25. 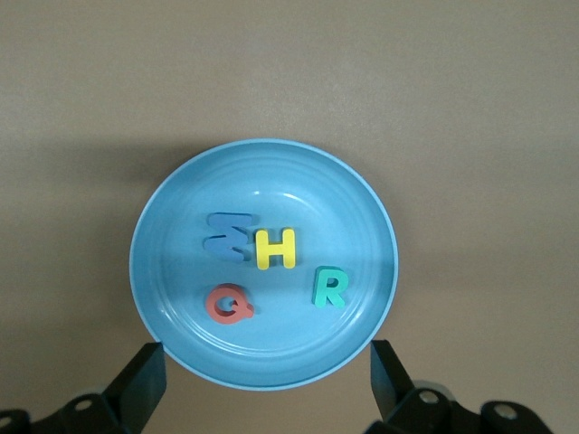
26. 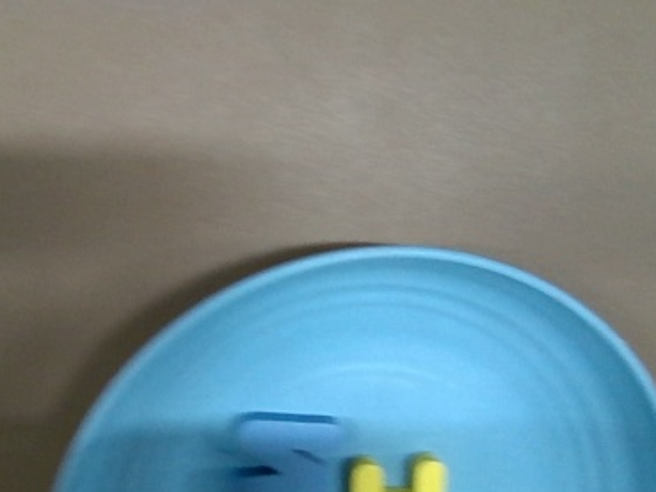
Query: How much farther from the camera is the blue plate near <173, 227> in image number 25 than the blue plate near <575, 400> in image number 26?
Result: 3.7 centimeters.
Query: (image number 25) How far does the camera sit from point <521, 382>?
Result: 32.5 centimeters.
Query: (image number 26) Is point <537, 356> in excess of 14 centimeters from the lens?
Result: Yep.
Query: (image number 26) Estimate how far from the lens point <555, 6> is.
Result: 22.1 centimeters.
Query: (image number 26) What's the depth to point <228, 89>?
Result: 20.3 centimeters.
